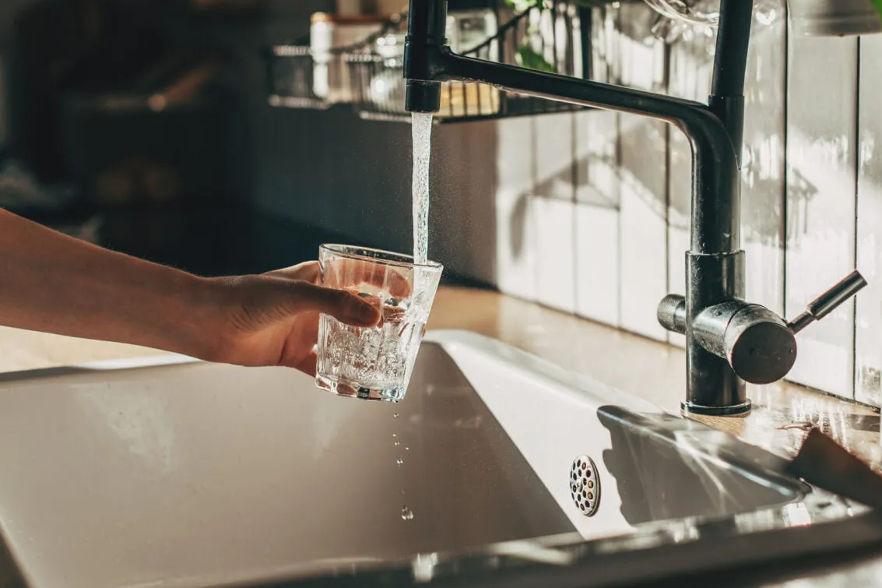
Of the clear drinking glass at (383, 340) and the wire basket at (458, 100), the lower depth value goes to the clear drinking glass.
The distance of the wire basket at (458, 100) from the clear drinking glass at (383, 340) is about 1.2 ft.
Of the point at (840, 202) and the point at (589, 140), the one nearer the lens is the point at (840, 202).
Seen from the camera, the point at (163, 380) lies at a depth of 4.3 ft.
